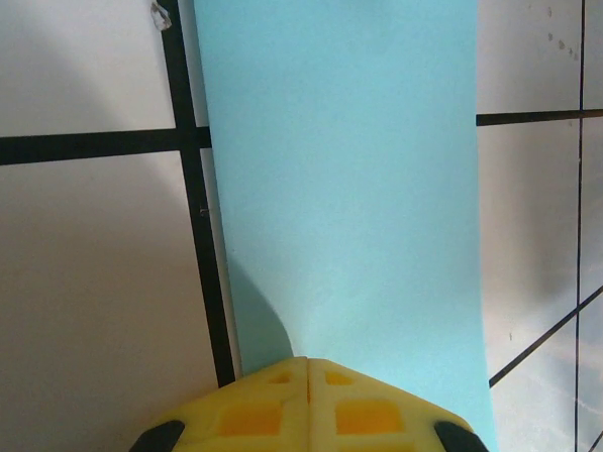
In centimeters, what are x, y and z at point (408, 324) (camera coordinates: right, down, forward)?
(3.2, 3.0, 12.0)

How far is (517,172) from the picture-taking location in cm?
15.6

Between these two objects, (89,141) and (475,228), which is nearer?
(89,141)

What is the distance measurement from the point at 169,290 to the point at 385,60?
79 mm

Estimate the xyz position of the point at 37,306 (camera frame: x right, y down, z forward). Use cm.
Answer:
(-4.1, 1.2, 6.1)

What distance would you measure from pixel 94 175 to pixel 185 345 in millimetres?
35

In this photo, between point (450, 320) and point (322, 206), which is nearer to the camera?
point (322, 206)

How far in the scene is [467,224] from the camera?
13.6 cm

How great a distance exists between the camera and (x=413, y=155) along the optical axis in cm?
11.5

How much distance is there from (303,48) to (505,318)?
0.431 feet

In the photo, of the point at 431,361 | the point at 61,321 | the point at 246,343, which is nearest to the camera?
the point at 61,321

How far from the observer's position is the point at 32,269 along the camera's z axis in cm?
6.0

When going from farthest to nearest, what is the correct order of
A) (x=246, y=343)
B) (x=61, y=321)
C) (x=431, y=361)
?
(x=431, y=361), (x=246, y=343), (x=61, y=321)

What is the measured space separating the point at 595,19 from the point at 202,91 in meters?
0.213

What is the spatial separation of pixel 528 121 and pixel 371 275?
4.10 inches

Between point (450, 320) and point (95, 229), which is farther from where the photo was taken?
point (450, 320)

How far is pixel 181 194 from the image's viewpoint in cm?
7.4

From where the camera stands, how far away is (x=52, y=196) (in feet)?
0.201

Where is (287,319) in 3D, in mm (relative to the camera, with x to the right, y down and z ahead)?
(-3, 21, 91)

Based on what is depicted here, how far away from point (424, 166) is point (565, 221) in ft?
0.375

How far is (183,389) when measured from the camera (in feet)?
0.251

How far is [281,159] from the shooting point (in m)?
0.087

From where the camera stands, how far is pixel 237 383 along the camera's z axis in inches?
3.02
